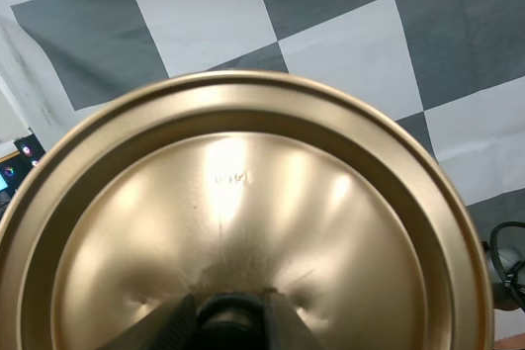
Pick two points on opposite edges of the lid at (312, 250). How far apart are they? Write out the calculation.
Physical size ≈ 18.3 cm
Edges: (4, 217), (486, 270)
Size in pixels = √((486 - 4)² + (270 - 217)²) = 485 px
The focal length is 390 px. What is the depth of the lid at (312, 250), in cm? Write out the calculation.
Distance from the camera = focal length · physical size / size in pixels = 390 · 18.3 / 485 = 14.7 cm
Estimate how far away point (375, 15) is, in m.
0.497
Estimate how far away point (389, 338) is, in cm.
14.7
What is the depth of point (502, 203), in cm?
56.6
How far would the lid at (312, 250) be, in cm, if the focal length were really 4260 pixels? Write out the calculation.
Distance from the camera = focal length · physical size / size in pixels = 4260 · 18.3 / 485 = 160.7 cm
